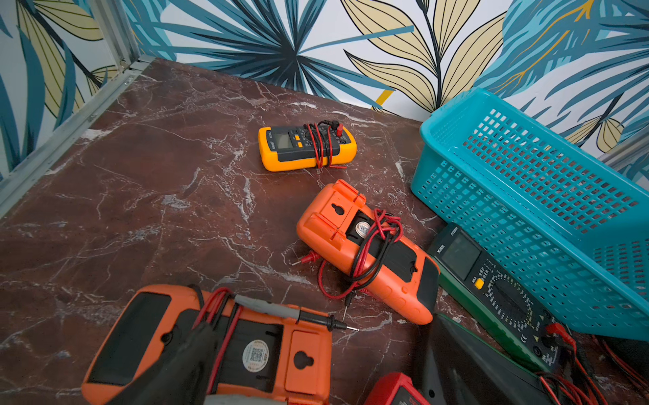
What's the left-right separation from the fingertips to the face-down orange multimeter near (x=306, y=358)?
Maybe 1.5 cm to the left.

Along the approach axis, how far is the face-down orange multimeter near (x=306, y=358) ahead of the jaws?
Still 5.1 cm.

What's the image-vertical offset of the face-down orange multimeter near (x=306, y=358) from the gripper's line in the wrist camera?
Shift 10.7 cm down to line up.

